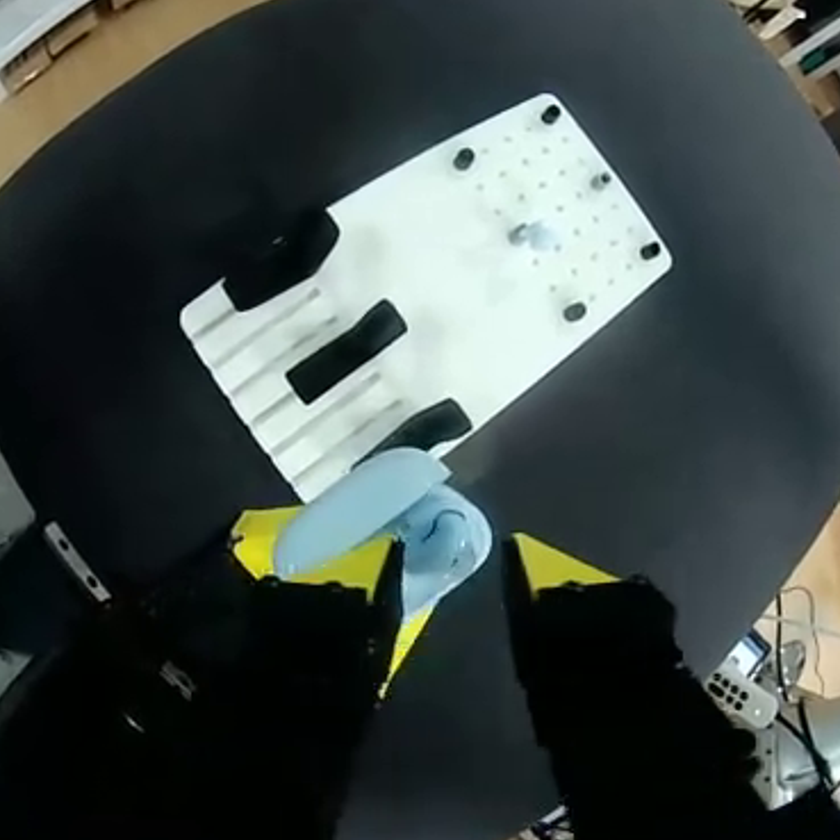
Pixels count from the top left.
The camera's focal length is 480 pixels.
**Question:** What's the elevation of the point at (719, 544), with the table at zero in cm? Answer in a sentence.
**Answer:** It's 0.0cm up.

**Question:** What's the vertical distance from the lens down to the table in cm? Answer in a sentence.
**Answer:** It's 27.7cm up.

